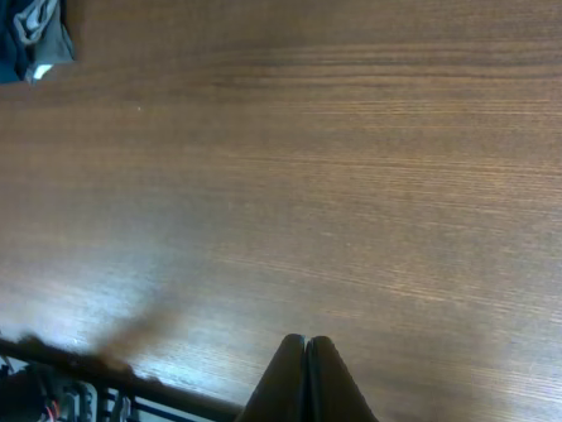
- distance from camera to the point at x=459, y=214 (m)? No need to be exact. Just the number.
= 0.32
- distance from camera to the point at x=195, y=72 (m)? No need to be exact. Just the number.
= 0.43
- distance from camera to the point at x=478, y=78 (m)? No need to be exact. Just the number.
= 0.31
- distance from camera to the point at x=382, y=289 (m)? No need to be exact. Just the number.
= 0.35
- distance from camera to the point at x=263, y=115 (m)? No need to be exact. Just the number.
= 0.40
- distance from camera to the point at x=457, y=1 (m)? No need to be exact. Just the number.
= 0.32
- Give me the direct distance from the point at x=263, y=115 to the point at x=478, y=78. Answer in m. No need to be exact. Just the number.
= 0.19
